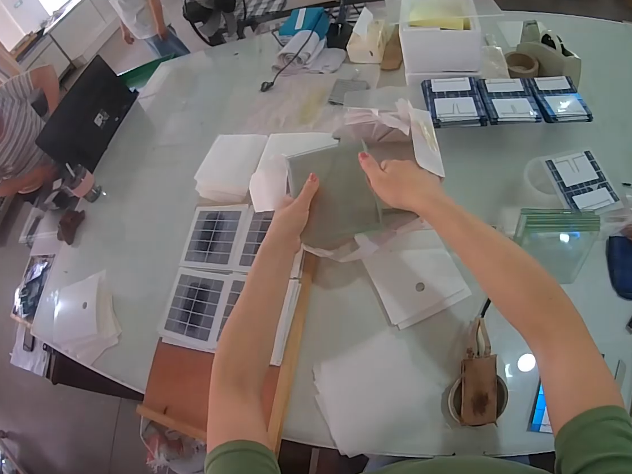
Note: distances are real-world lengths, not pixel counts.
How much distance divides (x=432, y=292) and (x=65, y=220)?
102.5cm

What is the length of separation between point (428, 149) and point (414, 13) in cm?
38.3

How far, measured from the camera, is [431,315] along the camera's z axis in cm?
52.2

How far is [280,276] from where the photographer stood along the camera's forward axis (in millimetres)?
474

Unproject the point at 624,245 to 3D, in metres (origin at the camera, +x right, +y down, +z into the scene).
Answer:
(0.564, 0.030, 0.448)

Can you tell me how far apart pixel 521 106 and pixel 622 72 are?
2.236ft

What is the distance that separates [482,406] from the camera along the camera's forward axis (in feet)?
1.344

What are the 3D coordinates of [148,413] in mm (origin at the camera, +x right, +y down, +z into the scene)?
(-306, 333, 529)

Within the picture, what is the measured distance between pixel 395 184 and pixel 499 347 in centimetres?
29.1

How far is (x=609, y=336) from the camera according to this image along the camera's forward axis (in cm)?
40.1

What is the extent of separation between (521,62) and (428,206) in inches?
23.56

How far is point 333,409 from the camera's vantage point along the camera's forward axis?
1.581 ft

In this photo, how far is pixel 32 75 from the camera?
972 millimetres

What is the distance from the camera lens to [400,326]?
53.0 centimetres

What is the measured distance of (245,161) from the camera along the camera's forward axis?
0.705 meters

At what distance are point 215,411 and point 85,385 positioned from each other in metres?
0.865

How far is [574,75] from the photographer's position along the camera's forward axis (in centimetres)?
56.0

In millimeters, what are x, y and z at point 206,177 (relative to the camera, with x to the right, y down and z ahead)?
(-239, -126, 722)
